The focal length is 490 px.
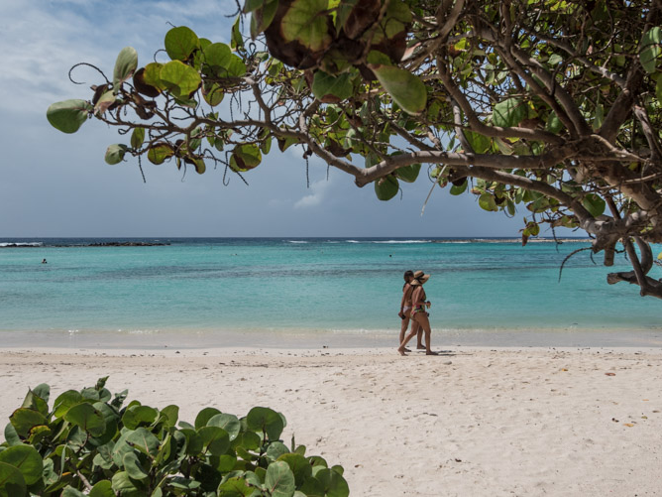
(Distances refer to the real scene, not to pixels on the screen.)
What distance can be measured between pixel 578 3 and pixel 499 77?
491mm

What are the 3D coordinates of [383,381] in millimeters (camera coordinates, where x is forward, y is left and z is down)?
(5980, -629, 1611)

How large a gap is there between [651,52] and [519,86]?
0.71 metres

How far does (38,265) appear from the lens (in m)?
34.2

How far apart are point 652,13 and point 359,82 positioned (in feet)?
3.38

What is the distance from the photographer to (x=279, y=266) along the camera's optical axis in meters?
34.3

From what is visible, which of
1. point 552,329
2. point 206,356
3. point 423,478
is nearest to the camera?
point 423,478

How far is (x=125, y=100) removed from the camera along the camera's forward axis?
102cm

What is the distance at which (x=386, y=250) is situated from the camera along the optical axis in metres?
58.1

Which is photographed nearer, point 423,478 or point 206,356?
point 423,478

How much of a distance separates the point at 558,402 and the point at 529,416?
64 centimetres

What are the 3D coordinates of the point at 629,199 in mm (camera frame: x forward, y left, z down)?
(2498, -1501, -244)

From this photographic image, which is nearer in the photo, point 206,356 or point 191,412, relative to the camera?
point 191,412

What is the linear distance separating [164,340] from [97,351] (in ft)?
5.74

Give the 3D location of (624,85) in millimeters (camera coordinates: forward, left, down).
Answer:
(1473, -870, -482)

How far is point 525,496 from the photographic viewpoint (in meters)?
3.17

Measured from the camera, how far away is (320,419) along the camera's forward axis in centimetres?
472

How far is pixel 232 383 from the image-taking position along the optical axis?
6.27 m

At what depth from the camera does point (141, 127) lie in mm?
1119

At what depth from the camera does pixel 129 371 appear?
23.6ft

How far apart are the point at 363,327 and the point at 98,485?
12057 millimetres

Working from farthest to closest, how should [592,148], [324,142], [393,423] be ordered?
[393,423] → [324,142] → [592,148]

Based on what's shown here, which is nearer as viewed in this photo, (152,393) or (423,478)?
(423,478)
